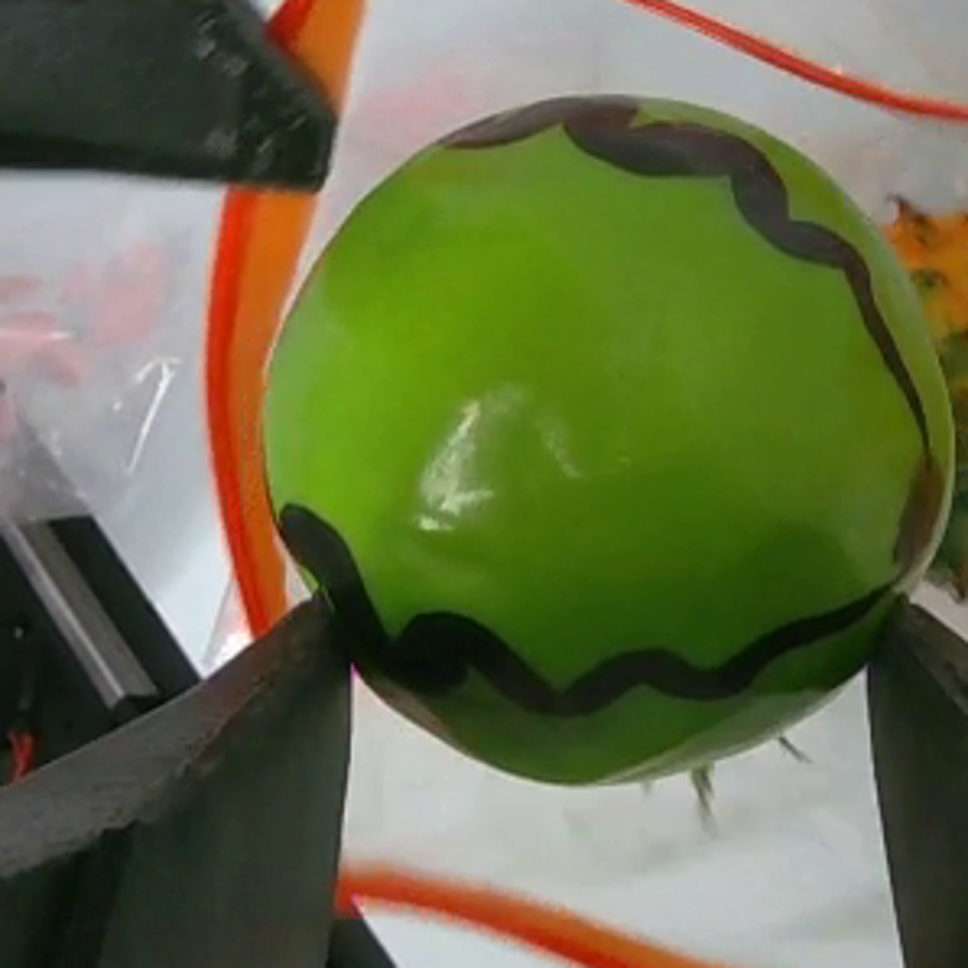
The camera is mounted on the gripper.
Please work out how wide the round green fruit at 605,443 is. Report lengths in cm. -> 7.4 cm
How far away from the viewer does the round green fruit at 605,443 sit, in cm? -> 12.5 cm
